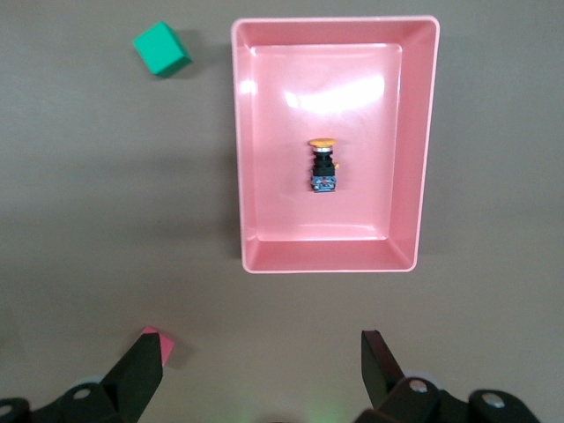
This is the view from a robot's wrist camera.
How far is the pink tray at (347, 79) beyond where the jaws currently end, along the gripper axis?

Around 35.8 centimeters.

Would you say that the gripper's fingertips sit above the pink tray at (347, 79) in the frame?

No.

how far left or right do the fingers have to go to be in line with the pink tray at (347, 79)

10.7 centimeters to the right.

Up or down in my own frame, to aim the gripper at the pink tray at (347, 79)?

Up.

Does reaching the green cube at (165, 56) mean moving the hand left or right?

Left.

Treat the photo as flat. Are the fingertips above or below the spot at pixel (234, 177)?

Below.

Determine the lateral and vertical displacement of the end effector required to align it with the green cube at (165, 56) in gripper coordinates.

14.3 centimeters to the left and 23.1 centimeters up.

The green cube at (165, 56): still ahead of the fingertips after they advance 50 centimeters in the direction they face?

No.

